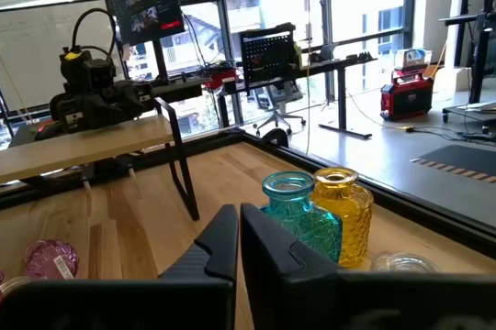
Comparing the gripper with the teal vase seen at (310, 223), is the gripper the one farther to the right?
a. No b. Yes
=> a. No
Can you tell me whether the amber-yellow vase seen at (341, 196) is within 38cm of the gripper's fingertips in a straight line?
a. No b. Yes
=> b. Yes
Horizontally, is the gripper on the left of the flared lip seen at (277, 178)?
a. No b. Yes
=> b. Yes
